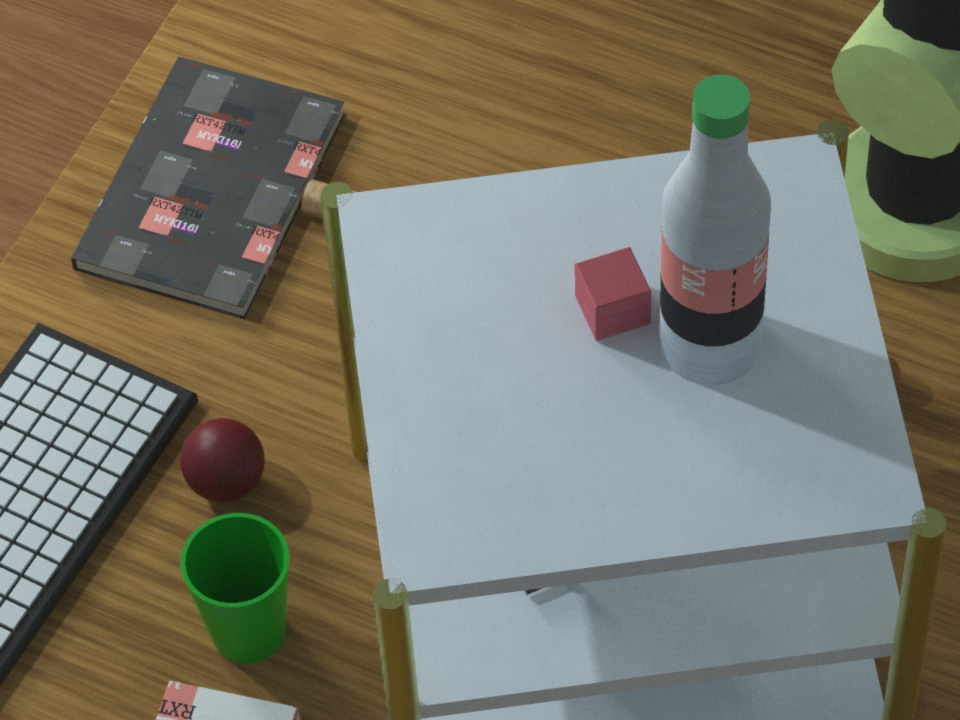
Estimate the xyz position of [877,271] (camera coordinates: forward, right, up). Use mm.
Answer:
(2278, 279, 62)

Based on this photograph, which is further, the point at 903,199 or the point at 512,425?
the point at 903,199

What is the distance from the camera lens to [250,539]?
209.8 centimetres

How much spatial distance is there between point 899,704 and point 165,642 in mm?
487

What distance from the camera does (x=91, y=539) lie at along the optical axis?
2.169 metres

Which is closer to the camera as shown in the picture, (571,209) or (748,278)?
(748,278)

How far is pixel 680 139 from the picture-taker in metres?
2.356

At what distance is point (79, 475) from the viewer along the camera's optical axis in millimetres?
2193

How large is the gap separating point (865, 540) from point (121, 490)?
577 mm

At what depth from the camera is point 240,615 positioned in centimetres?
205.7

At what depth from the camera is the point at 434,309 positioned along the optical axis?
192.6cm

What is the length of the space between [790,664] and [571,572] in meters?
0.195

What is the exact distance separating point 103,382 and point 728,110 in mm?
671

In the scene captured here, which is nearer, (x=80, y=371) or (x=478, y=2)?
(x=80, y=371)

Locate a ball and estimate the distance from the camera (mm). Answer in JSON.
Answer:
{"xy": [222, 460], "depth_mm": 2154}

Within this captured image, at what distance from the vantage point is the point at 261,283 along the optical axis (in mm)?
2296

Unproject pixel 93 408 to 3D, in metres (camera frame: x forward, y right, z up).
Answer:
(2.226, -0.265, -0.033)

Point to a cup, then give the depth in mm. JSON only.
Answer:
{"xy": [239, 575], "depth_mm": 2128}

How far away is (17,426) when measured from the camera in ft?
7.274
